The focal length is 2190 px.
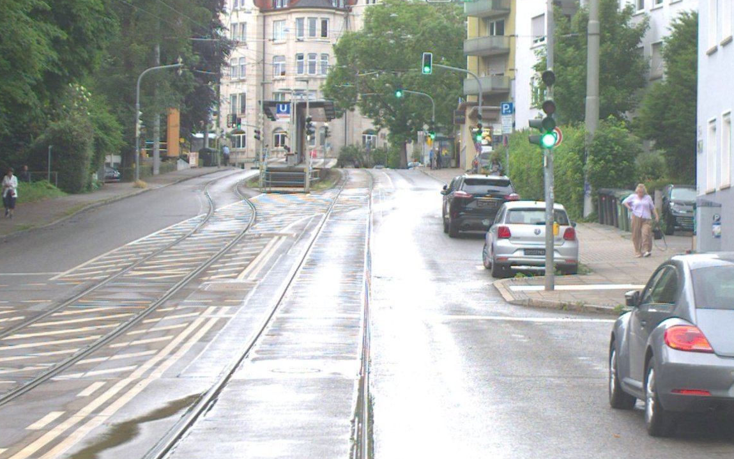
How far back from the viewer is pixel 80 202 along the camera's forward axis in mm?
78528

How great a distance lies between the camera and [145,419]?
61.3ft

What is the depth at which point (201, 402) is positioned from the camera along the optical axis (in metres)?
20.0

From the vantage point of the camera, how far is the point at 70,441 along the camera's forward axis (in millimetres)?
16613

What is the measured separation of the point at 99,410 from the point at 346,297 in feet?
55.7

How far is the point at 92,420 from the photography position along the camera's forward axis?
18285mm

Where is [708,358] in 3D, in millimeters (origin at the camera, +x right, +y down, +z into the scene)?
(2660, 999, 17064)

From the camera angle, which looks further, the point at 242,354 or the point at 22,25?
the point at 22,25

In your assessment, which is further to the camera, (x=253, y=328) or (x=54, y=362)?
(x=253, y=328)

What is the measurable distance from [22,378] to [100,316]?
9591mm

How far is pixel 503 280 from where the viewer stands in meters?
39.9

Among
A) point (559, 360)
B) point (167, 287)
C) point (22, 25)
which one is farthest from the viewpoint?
point (22, 25)

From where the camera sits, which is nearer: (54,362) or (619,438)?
(619,438)

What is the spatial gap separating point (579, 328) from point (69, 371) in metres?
8.99

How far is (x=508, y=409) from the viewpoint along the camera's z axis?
19.5 m

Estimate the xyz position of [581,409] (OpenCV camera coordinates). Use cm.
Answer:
(192, 161, 1963)

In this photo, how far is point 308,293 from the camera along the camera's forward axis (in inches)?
1439

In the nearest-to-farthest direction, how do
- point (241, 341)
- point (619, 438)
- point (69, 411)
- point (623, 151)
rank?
point (619, 438) < point (69, 411) < point (241, 341) < point (623, 151)

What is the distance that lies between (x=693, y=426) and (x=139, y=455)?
14.8 feet

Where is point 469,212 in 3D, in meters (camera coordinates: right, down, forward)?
(2.70, -0.45, 57.71)

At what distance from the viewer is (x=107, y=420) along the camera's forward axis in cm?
1826

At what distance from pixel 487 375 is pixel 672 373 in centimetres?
562

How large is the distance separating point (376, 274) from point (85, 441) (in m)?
24.9
